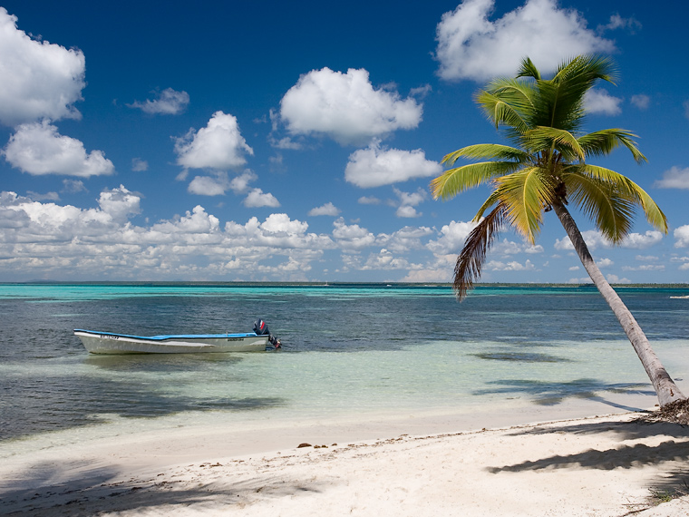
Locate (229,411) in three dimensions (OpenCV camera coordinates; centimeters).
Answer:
(-284, 379, 1196)

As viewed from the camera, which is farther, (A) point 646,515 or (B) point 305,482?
(B) point 305,482

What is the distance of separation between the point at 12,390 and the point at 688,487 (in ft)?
52.1

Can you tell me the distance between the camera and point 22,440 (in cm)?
939

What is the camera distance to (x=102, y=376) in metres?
16.4

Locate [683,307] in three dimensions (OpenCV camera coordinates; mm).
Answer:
(46306, 6774, 65457)

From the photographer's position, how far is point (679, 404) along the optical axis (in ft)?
25.4

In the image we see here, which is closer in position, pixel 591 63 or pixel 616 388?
pixel 591 63

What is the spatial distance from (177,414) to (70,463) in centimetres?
359

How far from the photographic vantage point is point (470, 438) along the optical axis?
8.13 metres

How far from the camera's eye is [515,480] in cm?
573

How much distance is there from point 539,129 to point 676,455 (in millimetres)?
5970

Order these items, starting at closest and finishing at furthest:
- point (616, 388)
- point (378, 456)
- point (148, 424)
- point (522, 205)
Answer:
point (378, 456), point (522, 205), point (148, 424), point (616, 388)

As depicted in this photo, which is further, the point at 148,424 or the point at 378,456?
the point at 148,424

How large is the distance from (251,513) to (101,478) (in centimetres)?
342

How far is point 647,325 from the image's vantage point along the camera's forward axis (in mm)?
38313

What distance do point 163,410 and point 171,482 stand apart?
5.89m

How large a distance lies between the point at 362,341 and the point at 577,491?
71.9ft

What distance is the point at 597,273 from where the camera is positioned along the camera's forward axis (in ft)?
31.6

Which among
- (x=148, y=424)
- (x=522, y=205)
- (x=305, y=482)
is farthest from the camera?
(x=148, y=424)

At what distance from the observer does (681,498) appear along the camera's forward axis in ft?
15.5

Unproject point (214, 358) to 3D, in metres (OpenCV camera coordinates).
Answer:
(-5.64, 4.35, 20.93)

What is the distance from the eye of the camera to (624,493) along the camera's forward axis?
16.7 feet
